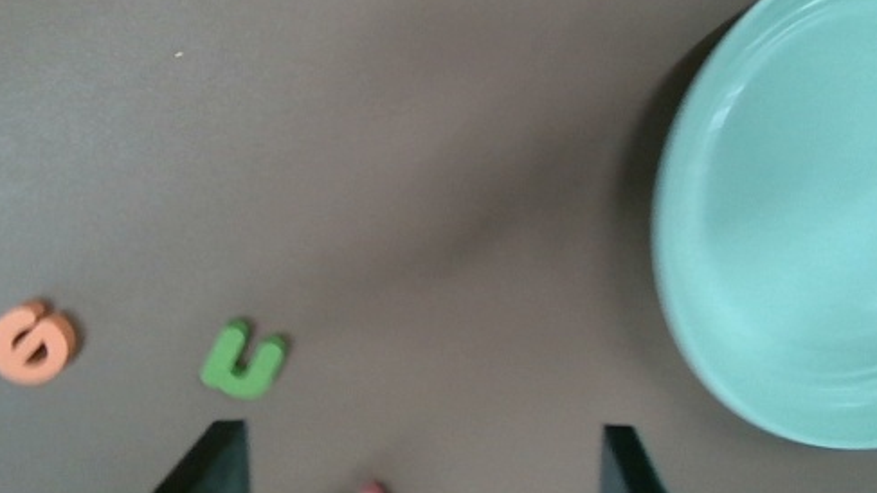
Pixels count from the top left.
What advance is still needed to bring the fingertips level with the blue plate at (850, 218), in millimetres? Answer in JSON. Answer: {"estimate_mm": 115}
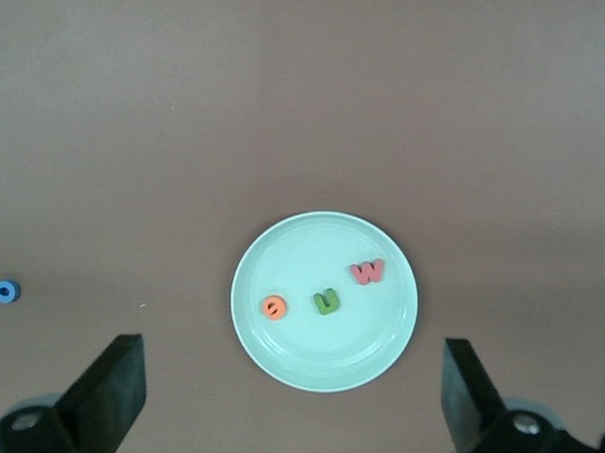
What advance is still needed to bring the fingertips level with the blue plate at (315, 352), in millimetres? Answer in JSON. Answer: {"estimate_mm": 379}
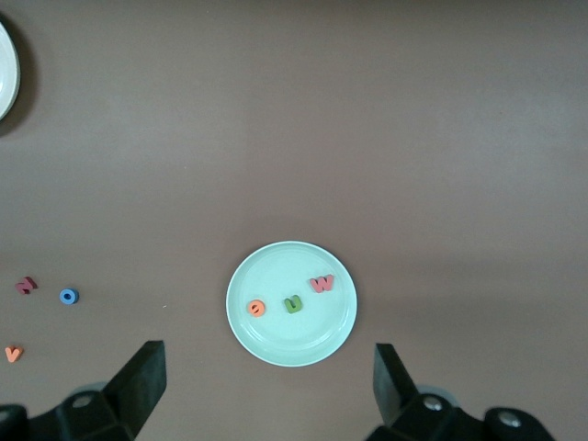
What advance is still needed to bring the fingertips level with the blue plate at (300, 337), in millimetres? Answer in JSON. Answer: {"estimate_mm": 383}
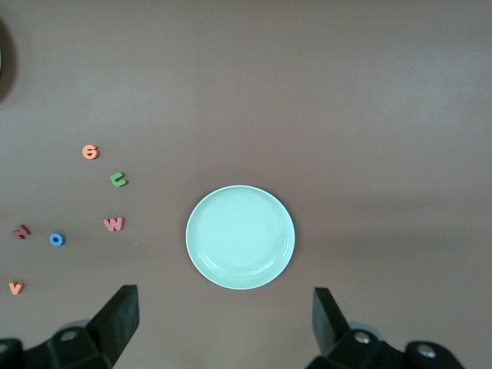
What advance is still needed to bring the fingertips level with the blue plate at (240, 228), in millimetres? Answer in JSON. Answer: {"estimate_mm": 387}
